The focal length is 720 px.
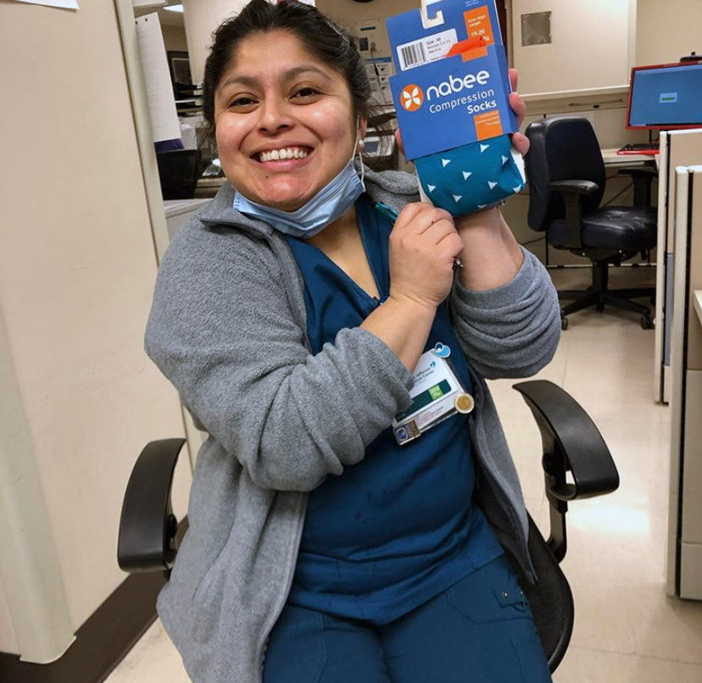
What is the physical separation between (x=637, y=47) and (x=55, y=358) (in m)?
5.01

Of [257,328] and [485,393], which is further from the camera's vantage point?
[485,393]

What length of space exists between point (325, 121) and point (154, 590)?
1.40m

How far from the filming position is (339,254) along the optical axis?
3.57ft

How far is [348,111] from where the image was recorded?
1.04 meters

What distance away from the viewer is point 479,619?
1018 millimetres

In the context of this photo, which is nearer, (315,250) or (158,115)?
(315,250)

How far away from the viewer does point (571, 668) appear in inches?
65.2

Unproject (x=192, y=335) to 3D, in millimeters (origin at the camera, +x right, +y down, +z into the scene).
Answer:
(-198, -7, 897)

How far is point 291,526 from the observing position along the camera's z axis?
0.97 meters

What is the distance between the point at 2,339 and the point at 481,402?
92cm

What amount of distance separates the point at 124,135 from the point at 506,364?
3.77 ft

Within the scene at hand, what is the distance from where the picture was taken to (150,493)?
3.57 ft

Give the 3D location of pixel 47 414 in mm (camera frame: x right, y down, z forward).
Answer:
(-641, 155, 1511)

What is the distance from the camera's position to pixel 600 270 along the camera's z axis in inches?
156

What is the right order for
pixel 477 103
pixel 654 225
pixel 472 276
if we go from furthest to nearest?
pixel 654 225, pixel 472 276, pixel 477 103

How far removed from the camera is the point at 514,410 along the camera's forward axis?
2.93 metres

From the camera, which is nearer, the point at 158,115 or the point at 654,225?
the point at 158,115

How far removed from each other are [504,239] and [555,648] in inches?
23.7

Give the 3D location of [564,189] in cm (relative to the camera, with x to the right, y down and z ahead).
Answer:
(107, -76, 358)

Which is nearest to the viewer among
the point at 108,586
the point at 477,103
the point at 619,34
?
the point at 477,103

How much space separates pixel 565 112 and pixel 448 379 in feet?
13.3

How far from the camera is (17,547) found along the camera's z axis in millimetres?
1458
